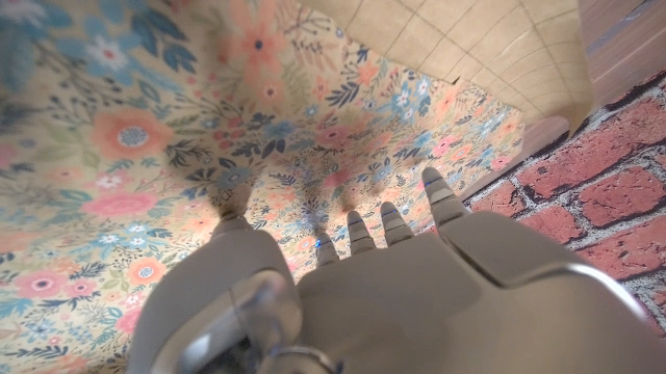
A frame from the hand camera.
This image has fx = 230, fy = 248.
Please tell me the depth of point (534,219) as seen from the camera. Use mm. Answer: 416 millimeters
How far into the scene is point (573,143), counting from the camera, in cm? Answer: 37.2 centimeters
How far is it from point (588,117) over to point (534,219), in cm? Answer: 16.5 centimeters
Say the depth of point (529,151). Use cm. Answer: 38.2 centimeters
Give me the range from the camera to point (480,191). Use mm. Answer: 478 millimeters
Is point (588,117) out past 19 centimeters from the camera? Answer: Yes
